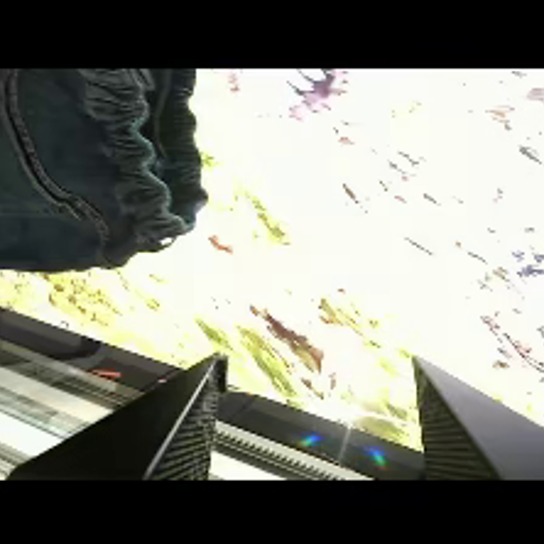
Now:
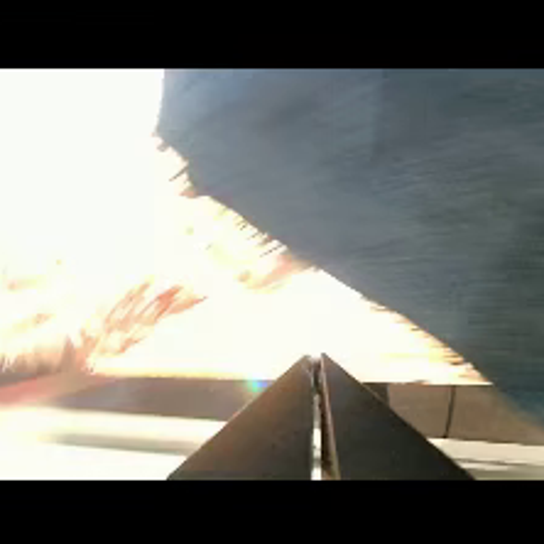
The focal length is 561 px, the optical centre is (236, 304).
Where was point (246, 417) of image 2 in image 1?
on the gripper
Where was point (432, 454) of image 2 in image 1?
on the gripper
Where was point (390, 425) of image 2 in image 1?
on the gripper
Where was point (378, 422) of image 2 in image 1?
on the gripper
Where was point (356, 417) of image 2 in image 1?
on the gripper
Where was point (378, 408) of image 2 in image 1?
on the gripper
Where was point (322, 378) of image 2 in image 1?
on the gripper
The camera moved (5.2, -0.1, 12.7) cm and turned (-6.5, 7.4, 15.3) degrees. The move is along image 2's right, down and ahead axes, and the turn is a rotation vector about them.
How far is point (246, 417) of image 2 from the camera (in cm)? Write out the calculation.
In image 1: it moves with the camera, so can't triangulate
Estimated depth ≈ 12.1 cm
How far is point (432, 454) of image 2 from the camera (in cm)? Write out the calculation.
In image 1: it moves with the camera, so can't triangulate
Estimated depth ≈ 10.4 cm
